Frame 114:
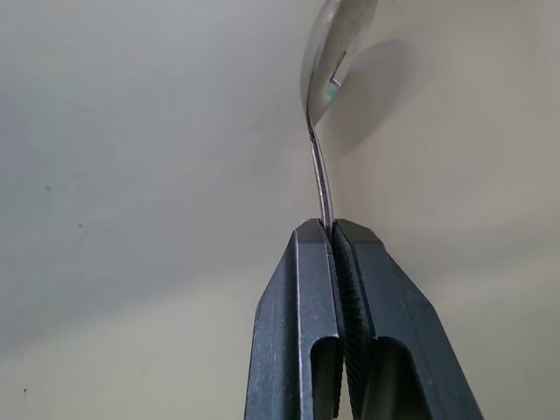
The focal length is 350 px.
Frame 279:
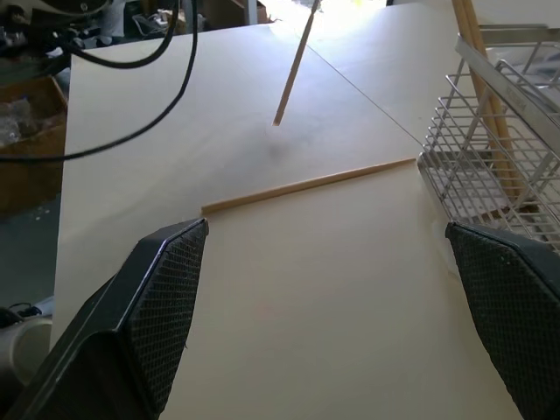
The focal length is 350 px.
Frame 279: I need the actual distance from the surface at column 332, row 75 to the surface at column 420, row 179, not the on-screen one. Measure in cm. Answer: Around 26.0 cm.
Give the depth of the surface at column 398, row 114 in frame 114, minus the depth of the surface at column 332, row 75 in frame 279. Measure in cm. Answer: -42.3 cm.
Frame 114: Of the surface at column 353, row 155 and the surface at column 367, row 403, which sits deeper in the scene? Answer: The surface at column 353, row 155.
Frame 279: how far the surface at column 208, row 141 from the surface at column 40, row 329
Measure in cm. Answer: Around 26.9 cm.
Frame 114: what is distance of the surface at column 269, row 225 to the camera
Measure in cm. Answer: Around 11.0 cm.
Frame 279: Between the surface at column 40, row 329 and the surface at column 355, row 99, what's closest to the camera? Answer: The surface at column 40, row 329.
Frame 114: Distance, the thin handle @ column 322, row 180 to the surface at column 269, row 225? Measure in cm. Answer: Around 2.2 cm.
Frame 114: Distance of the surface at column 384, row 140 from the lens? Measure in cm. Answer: Around 11.4 cm.
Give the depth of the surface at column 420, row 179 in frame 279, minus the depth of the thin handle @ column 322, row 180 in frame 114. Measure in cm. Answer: 25.0 cm.
